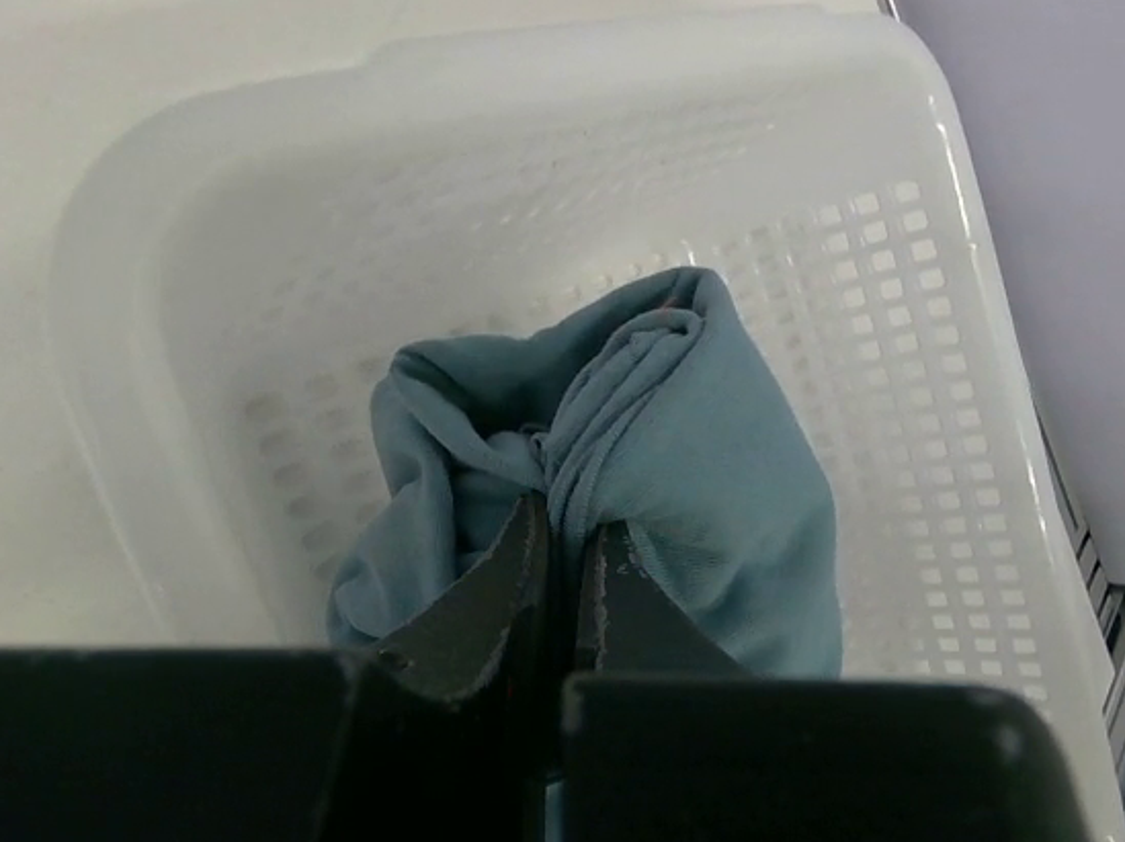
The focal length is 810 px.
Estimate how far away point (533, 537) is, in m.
0.120
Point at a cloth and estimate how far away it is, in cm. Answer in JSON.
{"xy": [640, 412], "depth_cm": 12.7}
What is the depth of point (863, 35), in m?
0.242
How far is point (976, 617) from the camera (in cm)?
33.9
